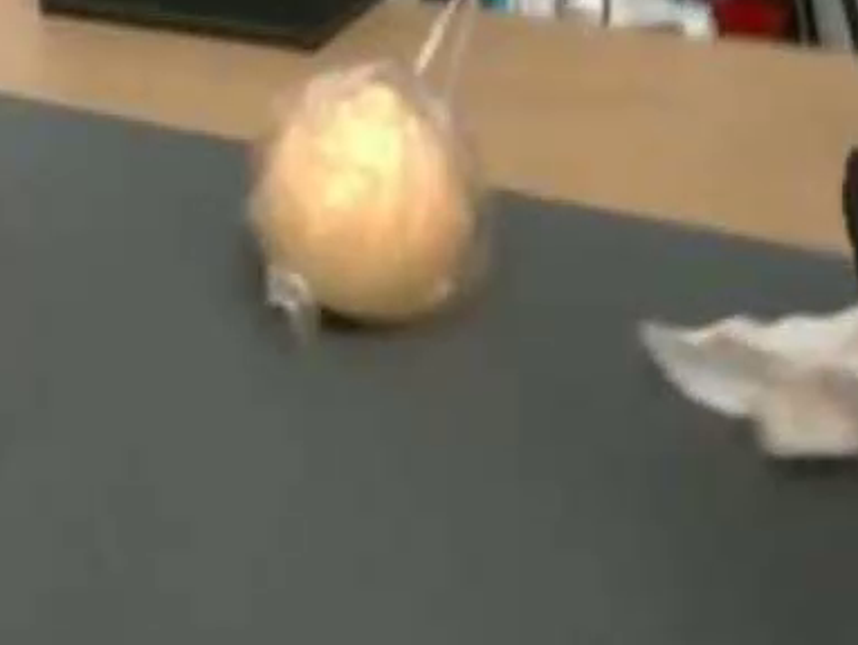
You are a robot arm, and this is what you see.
The z-distance from the camera to the knotted bag is 14.7 in.
Measured across, the knotted bag comes to 3.1 in.
